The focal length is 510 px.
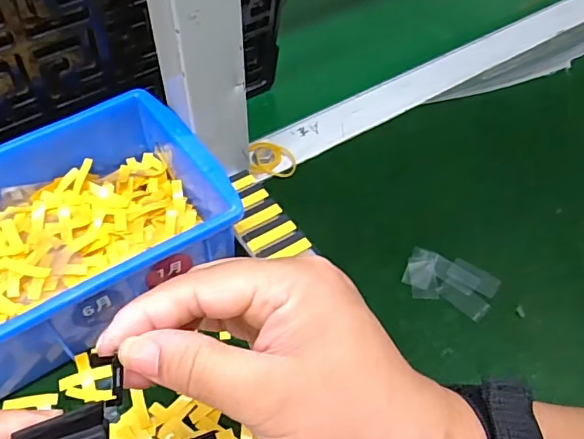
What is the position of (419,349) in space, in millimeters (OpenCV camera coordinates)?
(77, 79, 302)

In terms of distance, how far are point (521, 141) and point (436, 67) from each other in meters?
0.13

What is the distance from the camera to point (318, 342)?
157 mm

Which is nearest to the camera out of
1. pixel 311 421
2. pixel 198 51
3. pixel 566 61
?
pixel 311 421

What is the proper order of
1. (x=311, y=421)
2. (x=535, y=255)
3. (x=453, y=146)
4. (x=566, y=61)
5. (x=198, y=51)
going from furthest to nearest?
1. (x=566, y=61)
2. (x=453, y=146)
3. (x=535, y=255)
4. (x=198, y=51)
5. (x=311, y=421)

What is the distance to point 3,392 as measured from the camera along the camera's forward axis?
277 millimetres

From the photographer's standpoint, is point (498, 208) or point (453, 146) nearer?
point (498, 208)

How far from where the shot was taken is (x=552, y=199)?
1.233 feet

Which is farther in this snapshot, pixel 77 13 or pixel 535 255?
pixel 535 255

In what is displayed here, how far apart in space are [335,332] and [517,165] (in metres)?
0.29

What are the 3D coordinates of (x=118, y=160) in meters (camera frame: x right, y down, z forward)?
(-0.125, -0.041, 0.372)

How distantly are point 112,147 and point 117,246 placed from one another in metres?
0.09

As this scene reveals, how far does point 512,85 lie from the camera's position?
47.6 cm

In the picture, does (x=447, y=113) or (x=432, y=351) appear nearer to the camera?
(x=432, y=351)

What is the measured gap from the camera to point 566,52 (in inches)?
19.95

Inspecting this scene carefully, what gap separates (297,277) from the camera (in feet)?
0.55

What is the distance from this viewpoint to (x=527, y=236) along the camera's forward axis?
1.178ft

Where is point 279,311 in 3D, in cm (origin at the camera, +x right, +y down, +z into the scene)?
(-0.4, 3.0, 16.3)

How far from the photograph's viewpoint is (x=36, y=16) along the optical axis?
0.970 ft

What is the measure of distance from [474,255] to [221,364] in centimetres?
23.9

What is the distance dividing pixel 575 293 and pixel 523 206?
73 millimetres

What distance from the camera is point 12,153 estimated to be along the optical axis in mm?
322

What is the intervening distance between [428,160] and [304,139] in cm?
10.1
